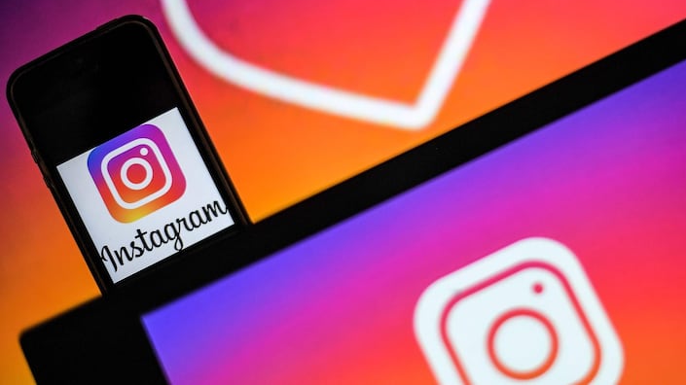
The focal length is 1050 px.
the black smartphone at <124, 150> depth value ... 40.7 cm
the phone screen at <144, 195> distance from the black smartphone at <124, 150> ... 2.4 cm
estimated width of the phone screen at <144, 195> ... 5.2 cm
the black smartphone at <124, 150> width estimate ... 6.2 cm
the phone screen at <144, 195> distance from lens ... 42.1 cm
